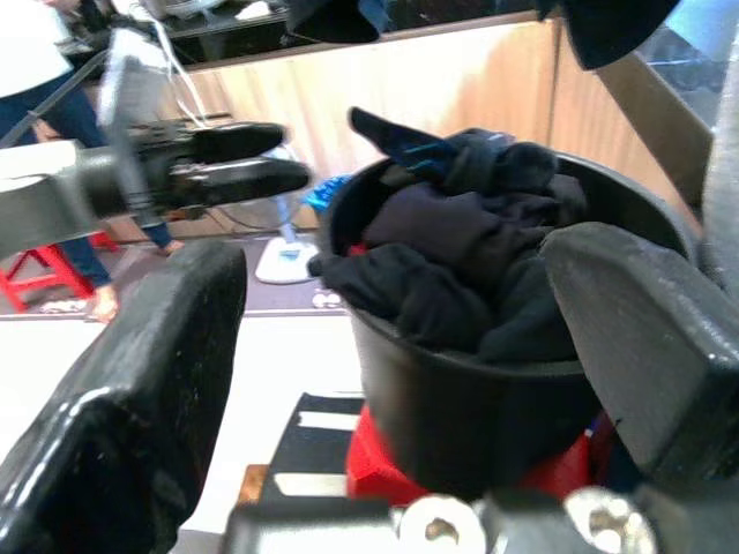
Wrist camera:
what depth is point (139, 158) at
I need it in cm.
27.6 cm
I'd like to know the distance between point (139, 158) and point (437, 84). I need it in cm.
98.4 cm
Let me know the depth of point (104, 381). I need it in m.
0.057 m
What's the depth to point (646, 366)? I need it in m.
0.070 m
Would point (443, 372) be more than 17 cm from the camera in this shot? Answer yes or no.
yes
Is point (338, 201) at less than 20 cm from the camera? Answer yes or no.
no
